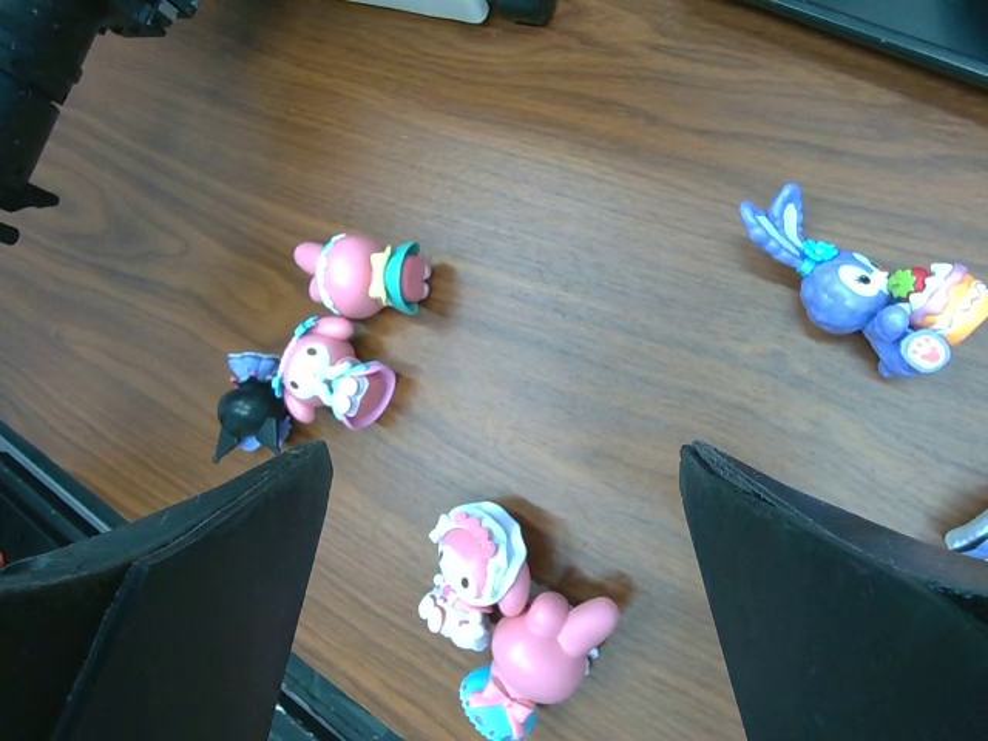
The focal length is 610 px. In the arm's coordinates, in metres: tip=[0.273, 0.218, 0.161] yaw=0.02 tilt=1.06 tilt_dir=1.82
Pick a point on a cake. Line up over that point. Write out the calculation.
Cake: pixel (933, 300)
Spot straight below the gripper: (620, 458)
Gap right in the picture ≈ 0.120 m
Gap up in the picture ≈ 0.054 m
Picture right, in the arm's axes = (cos(yaw), sin(yaw)) = (cos(0.02), sin(0.02)) = (1.000, 0.020)
Picture up, in the arm's axes = (-sin(yaw), cos(yaw)) = (-0.020, 1.000)
Move = gap right × picture right + gap up × picture up = 0.120 × (1.000, 0.020) + 0.054 × (-0.020, 1.000) = (0.119, 0.056) m
Target = tip + move = (0.273, 0.218) + (0.119, 0.056) = (0.392, 0.274) m
Distance to move = √(0.119² + 0.056²) = 0.132 m
Already lined up (within 0.02 m)? 0.132 ≥ 0.02, so no
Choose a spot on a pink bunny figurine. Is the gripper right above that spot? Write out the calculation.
Pink bunny figurine: pixel (363, 274)
Spot straight below the gripper: (620, 458)
Gap right in the picture ≈ -0.118 m
Gap up in the picture ≈ 0.091 m
Picture right, in the arm's axes = (cos(yaw), sin(yaw)) = (cos(0.02), sin(0.02)) = (1.000, 0.020)
Picture up, in the arm's axes = (-sin(yaw), cos(yaw)) = (-0.020, 1.000)
Move = gap right × picture right + gap up × picture up = -0.118 × (1.000, 0.020) + 0.091 × (-0.020, 1.000) = (-0.120, 0.089) m
Target = tip + move = (0.273, 0.218) + (-0.120, 0.089) = (0.153, 0.307) m
Distance to move = √((-0.120)² + 0.089²) = 0.149 m
Lined up (within 0.02 m)? 0.149 ≥ 0.02, so no
